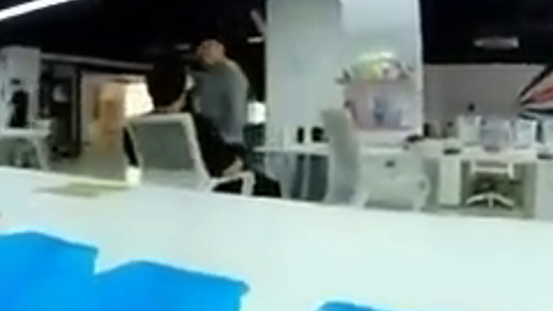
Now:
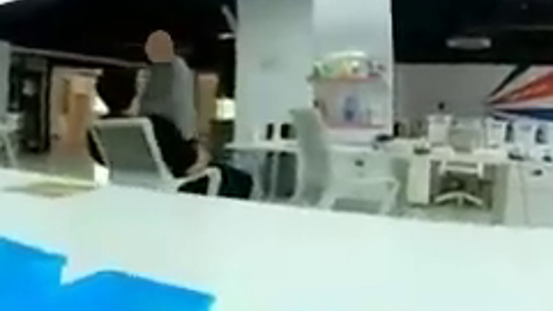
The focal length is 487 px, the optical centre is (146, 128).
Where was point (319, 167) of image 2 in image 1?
[349, 169]
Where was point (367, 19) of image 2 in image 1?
[395, 20]
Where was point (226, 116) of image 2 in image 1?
[257, 120]
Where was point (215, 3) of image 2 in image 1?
[244, 7]
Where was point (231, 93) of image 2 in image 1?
[261, 96]
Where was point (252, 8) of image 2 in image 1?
[281, 11]
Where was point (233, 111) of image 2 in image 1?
[264, 115]
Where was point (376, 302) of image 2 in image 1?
[407, 293]
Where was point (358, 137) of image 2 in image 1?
[388, 138]
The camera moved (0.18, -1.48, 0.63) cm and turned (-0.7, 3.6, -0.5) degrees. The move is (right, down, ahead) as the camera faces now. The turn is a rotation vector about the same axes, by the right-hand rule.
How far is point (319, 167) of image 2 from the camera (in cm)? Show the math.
Match in image 1: (349, 169)
Lens distortion: too large to triangulate
Depth by eye ≈ 224.9 cm
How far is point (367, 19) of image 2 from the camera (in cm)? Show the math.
Match in image 1: (395, 20)
Lens distortion: too large to triangulate
Depth by eye ≈ 379.8 cm
